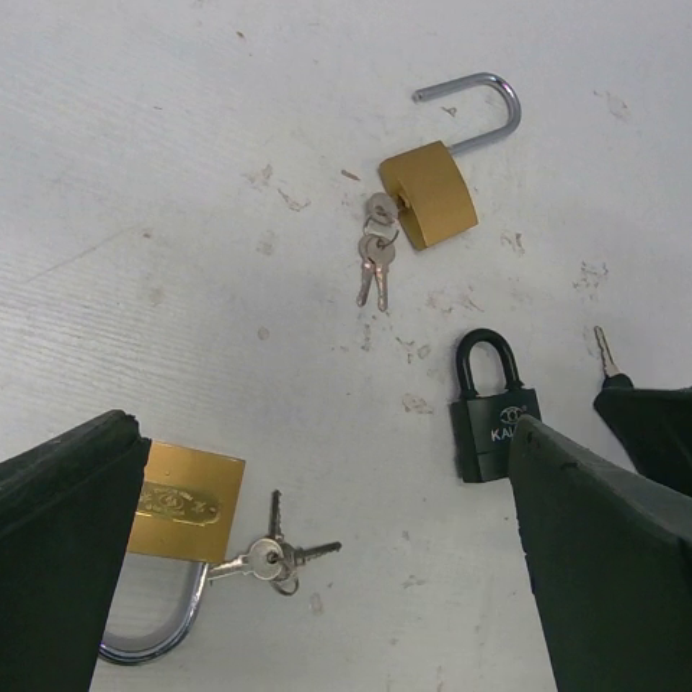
(1) If this photo were flipped left to right, which half would the black padlock located at column 483, row 414 appear in, left or right?
Solution: left
(2) If the black padlock located at column 483, row 414 started tipping sideways toward the small key located at column 258, row 562, which side of the black padlock located at column 483, row 414, left or right as the camera sees it, would need a brace?
Solution: left
(3) Would a right-to-left scan of this photo reach the small key located at column 258, row 562 before the brass padlock located at column 420, row 173?
Solution: no
